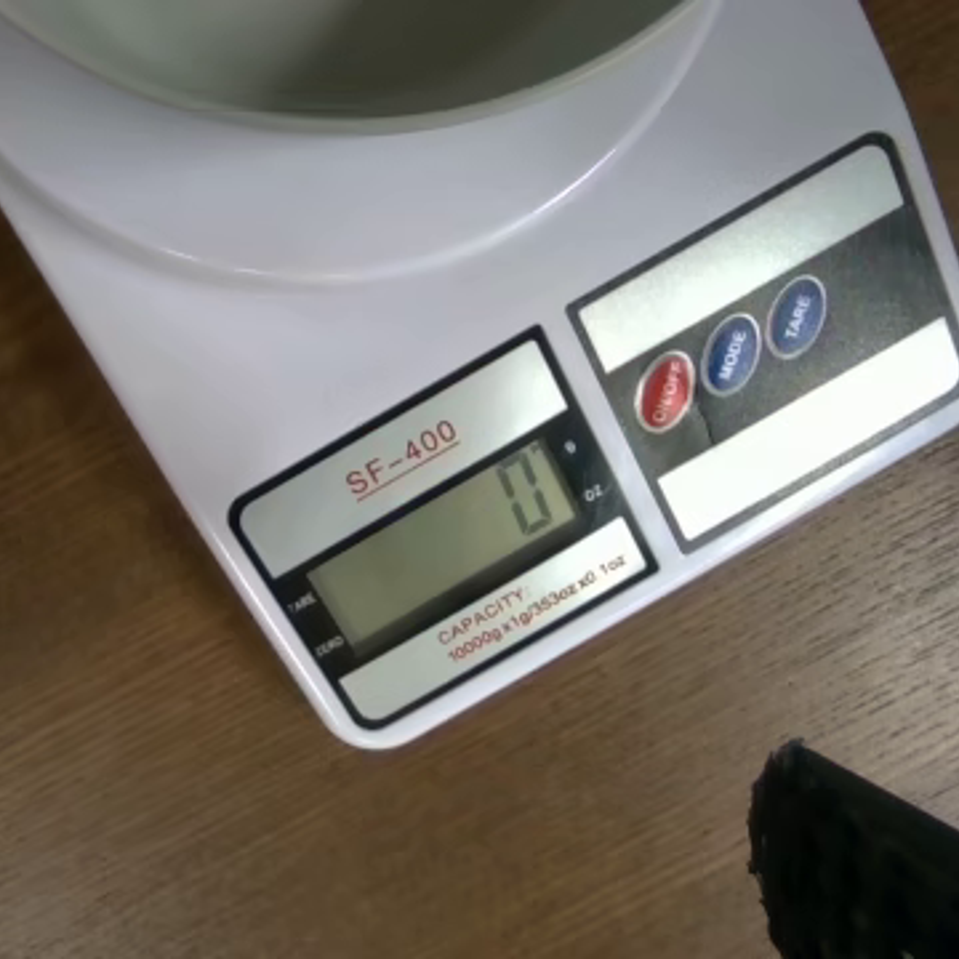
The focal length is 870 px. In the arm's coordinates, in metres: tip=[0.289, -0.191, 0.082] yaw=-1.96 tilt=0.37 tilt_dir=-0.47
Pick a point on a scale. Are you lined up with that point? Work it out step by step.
Scale: at (518, 336)
Where the gripper would land: (346, 623)
Error right in the image ≈ 0.031 m
Error up in the image ≈ 0.055 m
Image right, in the arm's axes = (cos(yaw), sin(yaw)) = (cos(-1.96), sin(-1.96)) = (-0.379, -0.925)
Image up, in the arm's axes = (-sin(yaw), cos(yaw)) = (0.925, -0.379)
Move = error right * image right + error up * image up = 0.031 * (-0.379, -0.925) + 0.055 * (0.925, -0.379) = (0.039, -0.050) m
Target = tip + move = (0.289, -0.191) + (0.039, -0.050) = (0.328, -0.241) m
Distance to move = sqrt(0.039^2 + (-0.050)^2) = 0.063 m
Lined up (within 0.02 m)? 0.063 >= 0.02, so no
